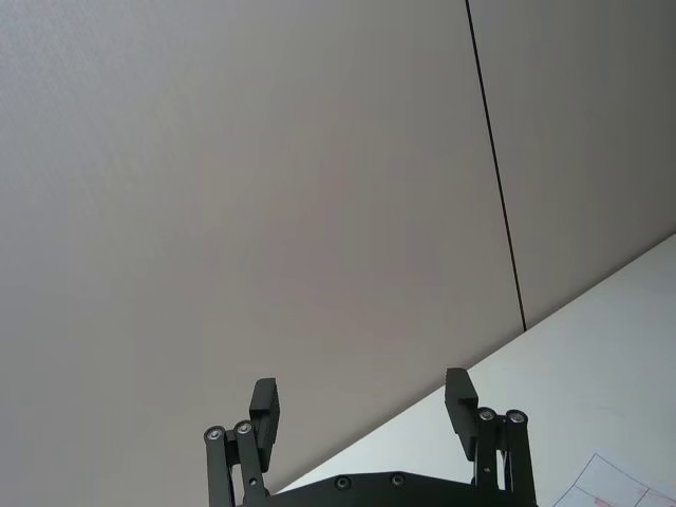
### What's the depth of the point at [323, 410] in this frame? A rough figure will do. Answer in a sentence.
The range from the camera to the point at [323, 410] is 433 mm.

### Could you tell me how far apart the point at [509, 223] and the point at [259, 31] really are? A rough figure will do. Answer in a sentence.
A string stretched from the point at [509, 223] to the point at [259, 31] would measure 354 mm.

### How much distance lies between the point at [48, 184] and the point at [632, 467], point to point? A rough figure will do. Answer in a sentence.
The point at [48, 184] and the point at [632, 467] sit about 472 mm from each other.

